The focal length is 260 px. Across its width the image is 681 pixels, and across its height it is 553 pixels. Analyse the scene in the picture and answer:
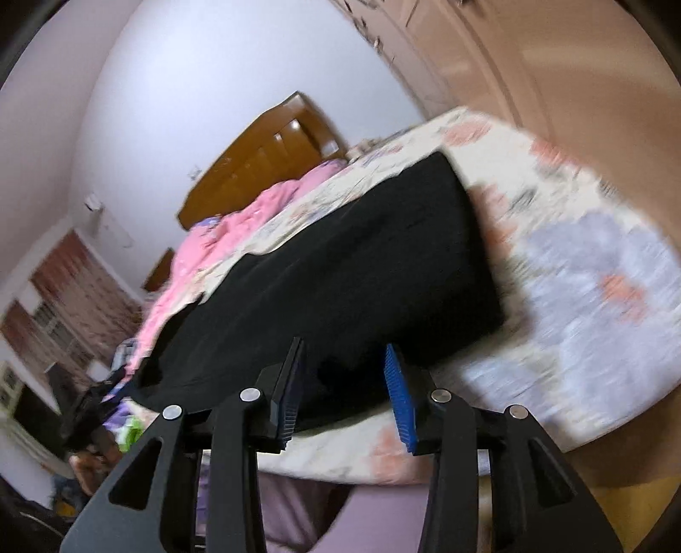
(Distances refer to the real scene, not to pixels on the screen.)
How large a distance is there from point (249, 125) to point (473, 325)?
82.88 inches

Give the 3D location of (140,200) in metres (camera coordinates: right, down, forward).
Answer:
(-2.360, -0.940, 2.291)

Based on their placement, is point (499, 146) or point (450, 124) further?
point (450, 124)

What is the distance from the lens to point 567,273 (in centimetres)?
11.2

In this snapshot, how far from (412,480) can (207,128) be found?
96.17 inches

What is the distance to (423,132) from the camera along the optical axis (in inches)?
17.47

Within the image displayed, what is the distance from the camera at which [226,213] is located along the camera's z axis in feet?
6.769

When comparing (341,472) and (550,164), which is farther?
(550,164)

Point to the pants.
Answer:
[362, 264]

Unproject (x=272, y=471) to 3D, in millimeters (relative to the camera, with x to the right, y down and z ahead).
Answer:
(-50, 136, 147)

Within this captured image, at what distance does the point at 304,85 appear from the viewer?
1465 millimetres

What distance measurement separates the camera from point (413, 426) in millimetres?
68

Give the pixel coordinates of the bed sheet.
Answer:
[596, 272]

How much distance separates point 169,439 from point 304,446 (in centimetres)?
11.5

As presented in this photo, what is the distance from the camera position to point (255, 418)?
71 millimetres

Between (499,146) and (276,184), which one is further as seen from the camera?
(276,184)

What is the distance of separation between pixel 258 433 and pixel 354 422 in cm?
9.2

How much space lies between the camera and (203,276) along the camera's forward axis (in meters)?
0.857

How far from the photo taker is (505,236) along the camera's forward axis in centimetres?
16.2
